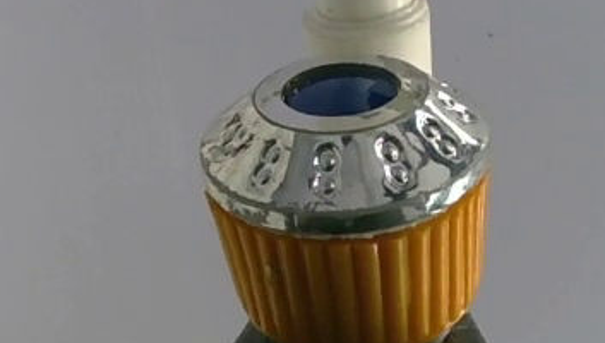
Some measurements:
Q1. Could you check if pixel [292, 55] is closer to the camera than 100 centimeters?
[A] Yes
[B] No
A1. A

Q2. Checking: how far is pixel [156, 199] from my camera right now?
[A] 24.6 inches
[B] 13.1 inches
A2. A

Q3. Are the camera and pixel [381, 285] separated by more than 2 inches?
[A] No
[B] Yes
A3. B

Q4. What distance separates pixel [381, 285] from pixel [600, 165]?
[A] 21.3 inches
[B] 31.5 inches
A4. A

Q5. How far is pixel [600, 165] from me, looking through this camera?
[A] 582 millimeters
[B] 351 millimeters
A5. A

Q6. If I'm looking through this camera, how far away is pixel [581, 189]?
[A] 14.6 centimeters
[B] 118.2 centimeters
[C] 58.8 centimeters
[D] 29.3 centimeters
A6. C

